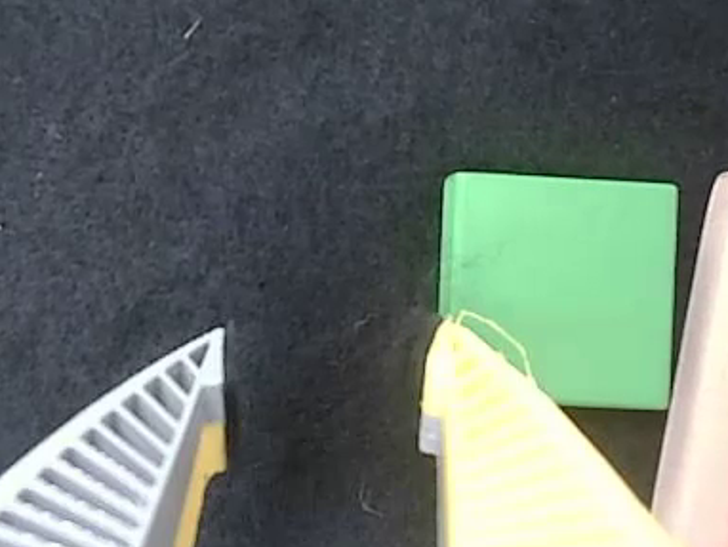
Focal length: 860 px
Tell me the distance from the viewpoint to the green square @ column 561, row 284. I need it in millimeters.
135 mm.
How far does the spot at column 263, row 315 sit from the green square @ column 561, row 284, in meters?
0.046 m.
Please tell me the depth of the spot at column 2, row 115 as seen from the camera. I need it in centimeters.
13.2 cm.
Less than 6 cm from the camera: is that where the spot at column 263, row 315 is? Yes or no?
No.
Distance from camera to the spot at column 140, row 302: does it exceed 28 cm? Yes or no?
No.
